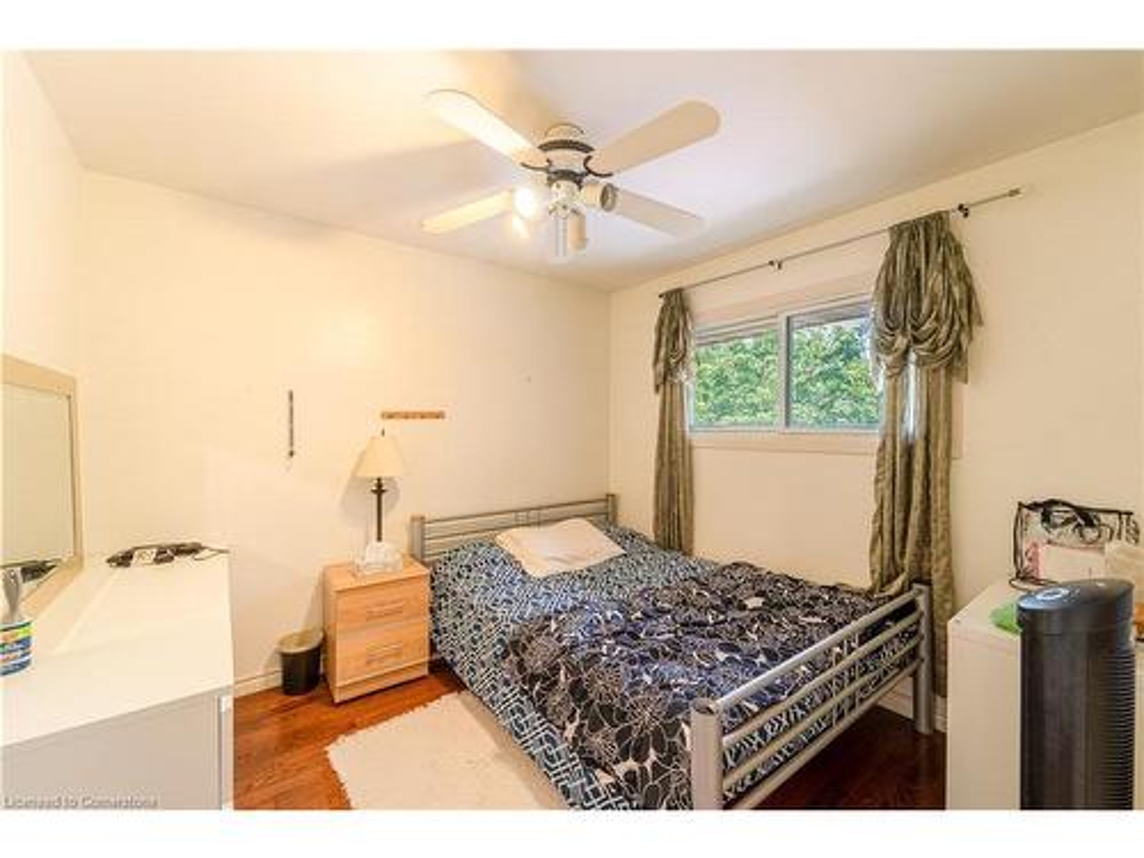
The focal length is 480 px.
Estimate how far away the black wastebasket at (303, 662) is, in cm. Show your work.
Endpoints: (300, 630), (300, 695)
Real size: about 33.4 cm
Apparent size = 695 - 630 = 65 px
Depth = focal length * real size / apparent size = 480 * 33.4 / 65 = 246.6 cm
